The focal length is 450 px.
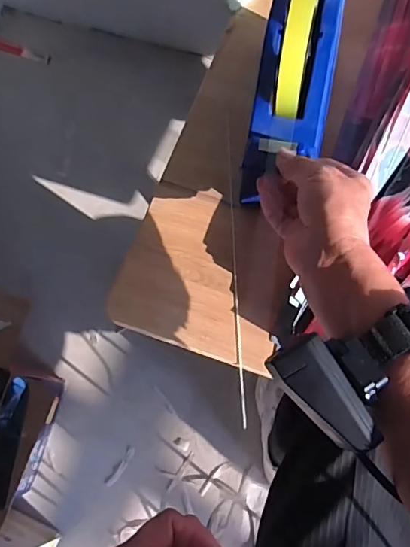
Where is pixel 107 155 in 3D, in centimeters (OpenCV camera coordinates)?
(-23.1, -27.5, 111.5)

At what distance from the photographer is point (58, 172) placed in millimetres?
1108

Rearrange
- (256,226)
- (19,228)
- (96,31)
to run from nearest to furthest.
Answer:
(256,226) → (19,228) → (96,31)

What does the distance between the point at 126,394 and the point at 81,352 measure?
0.438ft

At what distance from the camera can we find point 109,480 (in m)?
0.873

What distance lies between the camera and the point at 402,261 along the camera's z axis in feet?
1.341

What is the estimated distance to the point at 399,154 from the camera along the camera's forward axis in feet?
1.384

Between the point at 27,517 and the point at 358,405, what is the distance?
2.771 ft

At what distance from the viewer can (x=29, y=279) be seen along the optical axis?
0.998 metres

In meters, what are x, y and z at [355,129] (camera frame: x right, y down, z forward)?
(0.157, -0.146, 0.471)

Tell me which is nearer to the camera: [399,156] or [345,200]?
[345,200]

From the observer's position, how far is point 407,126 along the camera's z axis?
42.3 cm

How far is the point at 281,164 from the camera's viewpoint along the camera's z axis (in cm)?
35.0

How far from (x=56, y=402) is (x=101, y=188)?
503mm

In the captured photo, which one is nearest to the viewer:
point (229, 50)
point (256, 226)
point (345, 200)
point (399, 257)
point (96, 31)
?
point (345, 200)

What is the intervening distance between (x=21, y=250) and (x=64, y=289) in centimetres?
12.6

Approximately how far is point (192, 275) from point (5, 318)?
17.80 inches

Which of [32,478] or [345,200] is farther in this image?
[32,478]

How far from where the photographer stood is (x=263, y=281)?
433 millimetres

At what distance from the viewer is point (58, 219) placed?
3.519 feet

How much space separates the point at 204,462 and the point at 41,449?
32.8 centimetres

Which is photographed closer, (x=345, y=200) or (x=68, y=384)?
(x=345, y=200)

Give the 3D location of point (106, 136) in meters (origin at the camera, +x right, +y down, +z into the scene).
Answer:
(-0.234, -0.322, 1.125)
